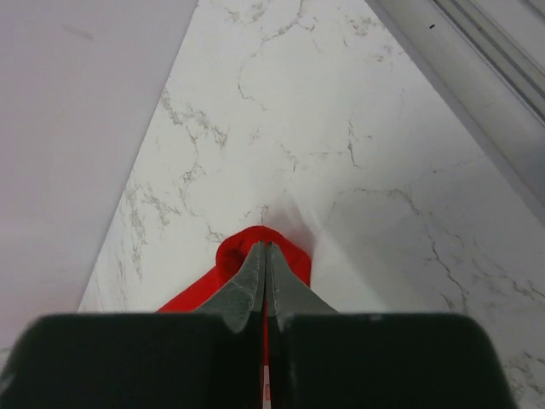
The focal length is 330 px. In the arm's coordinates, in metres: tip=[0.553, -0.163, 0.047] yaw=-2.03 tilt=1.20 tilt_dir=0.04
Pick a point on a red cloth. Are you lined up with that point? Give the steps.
Red cloth: pixel (233, 250)
Going straight down, the gripper lands at: (314, 249)
Error right in the picture ≈ -0.044 m
Error up in the picture ≈ -0.001 m
Picture right, in the arm's axes = (cos(yaw), sin(yaw)) = (cos(-2.03), sin(-2.03)) = (-0.443, -0.896)
Picture up, in the arm's axes = (-sin(yaw), cos(yaw)) = (0.896, -0.443)
Move = error right × picture right + error up × picture up = -0.044 × (-0.443, -0.896) + (-0.001) × (0.896, -0.443) = (0.019, 0.040) m
Goal = tip + move = (0.553, -0.163) + (0.019, 0.040) = (0.572, -0.123) m
Distance to move = √(0.019² + 0.040²) = 0.044 m
Lined up (within 0.02 m)? 0.044 ≥ 0.02, so no
